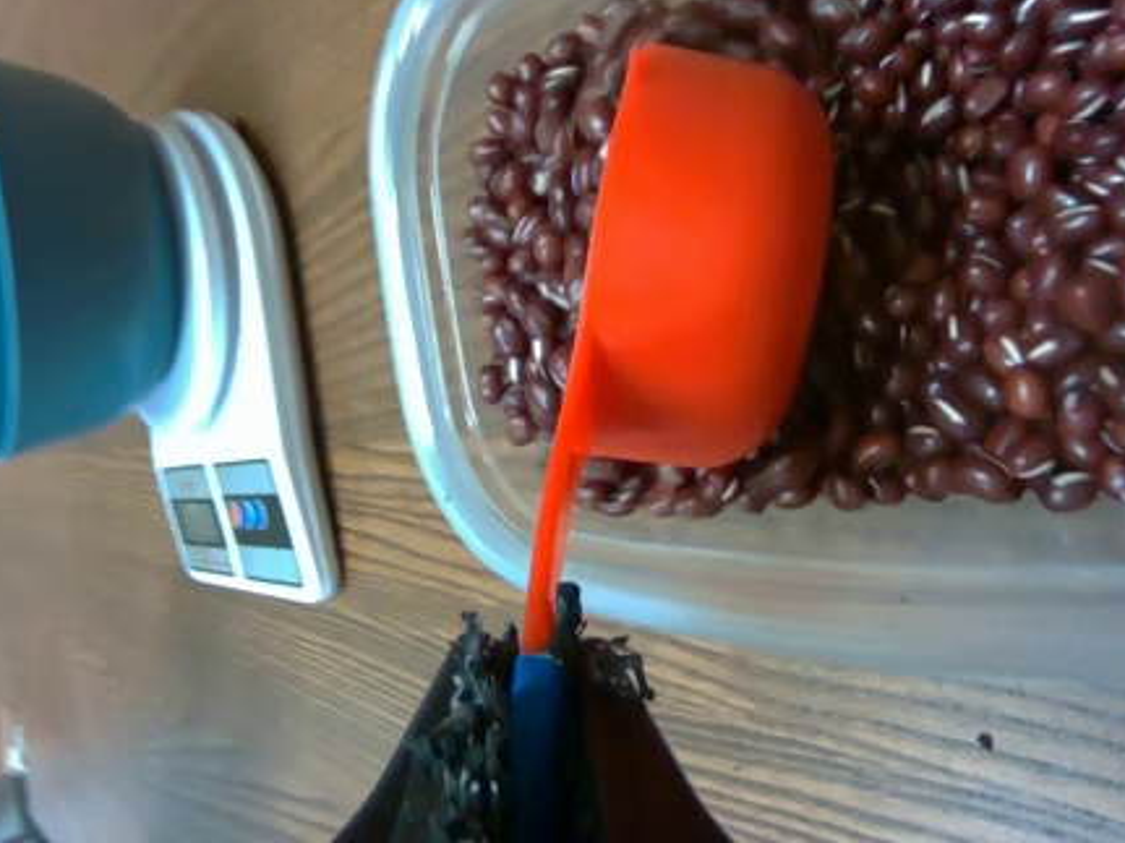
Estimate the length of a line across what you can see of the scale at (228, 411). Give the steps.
Physical size ≈ 21.1 cm
Edge pixels: (174, 114), (254, 590)
Size in the image = √((254 - 174)² + (590 - 114)²) = 483 px
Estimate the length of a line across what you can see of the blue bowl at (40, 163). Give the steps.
Physical size ≈ 13.9 cm
Edge pixels: (35, 71), (76, 435)
Size in the image = √((76 - 35)² + (435 - 71)²) = 366 px
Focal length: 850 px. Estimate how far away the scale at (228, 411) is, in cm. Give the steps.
Depth = focal length · physical size / size in the image = 850 · 21.1 / 483 = 37.1 cm
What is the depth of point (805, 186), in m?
0.10
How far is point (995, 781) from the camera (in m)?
0.16
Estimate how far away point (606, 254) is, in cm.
10.1
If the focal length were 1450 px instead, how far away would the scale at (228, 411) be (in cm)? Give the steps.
Depth = focal length · physical size / size in the image = 1450 · 21.1 / 483 = 63.3 cm
